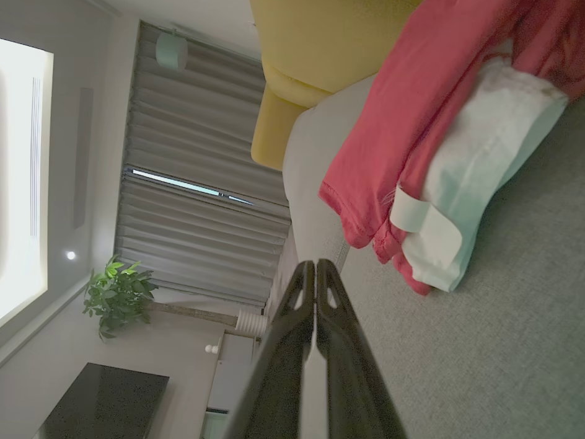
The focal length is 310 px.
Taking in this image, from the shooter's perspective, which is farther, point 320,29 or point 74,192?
point 74,192

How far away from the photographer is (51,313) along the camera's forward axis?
314.5 centimetres

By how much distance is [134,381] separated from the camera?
258.3 centimetres

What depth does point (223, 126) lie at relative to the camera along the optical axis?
140.24 inches

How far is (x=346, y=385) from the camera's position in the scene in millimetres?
58

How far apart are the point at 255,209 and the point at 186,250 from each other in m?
1.021

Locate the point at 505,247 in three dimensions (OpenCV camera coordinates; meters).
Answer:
(0.116, 0.015, 0.157)

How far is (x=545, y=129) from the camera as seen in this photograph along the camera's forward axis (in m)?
0.124

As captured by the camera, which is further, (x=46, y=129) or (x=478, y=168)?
(x=46, y=129)

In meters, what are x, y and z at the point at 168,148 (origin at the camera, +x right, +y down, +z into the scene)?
(-1.390, -0.791, 3.603)

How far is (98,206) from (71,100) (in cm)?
120.4

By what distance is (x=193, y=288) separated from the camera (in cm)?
408.3

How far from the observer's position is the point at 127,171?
3649 mm

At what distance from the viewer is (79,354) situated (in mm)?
2806

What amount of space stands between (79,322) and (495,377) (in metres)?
3.925

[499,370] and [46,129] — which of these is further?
[46,129]

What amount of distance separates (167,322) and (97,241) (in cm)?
131.4
